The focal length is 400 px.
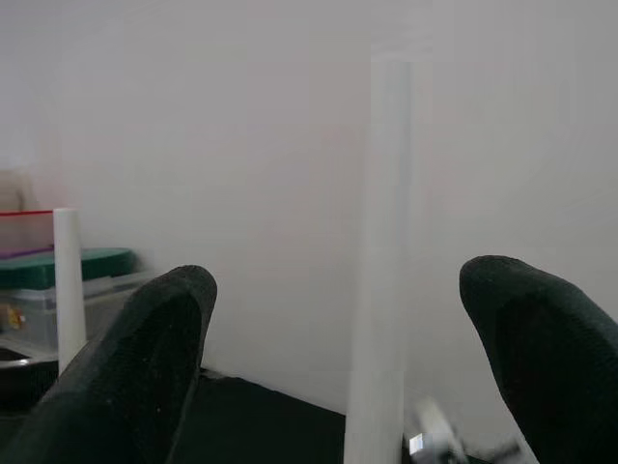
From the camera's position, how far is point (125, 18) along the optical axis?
849mm

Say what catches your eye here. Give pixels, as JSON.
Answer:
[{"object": "leg", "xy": [381, 291]}]

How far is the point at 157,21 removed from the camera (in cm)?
81.7

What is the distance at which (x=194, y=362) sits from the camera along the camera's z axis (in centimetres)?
8.4

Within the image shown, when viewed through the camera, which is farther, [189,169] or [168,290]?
[189,169]

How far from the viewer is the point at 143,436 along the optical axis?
0.06m

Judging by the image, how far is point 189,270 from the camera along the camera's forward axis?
0.09 metres

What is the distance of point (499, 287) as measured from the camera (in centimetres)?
8.4

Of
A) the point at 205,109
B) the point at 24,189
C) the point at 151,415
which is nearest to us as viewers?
the point at 151,415

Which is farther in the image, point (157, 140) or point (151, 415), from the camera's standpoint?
point (157, 140)

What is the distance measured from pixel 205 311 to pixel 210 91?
0.78 metres

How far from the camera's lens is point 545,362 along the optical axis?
0.232 feet

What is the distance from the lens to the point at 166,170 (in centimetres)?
84.7

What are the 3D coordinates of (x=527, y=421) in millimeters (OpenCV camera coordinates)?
(40, 36, 74)

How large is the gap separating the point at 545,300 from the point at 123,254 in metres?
0.98

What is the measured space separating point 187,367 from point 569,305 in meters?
0.07

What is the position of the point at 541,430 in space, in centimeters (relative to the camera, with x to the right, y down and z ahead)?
(4.1, 3.6, 7.1)
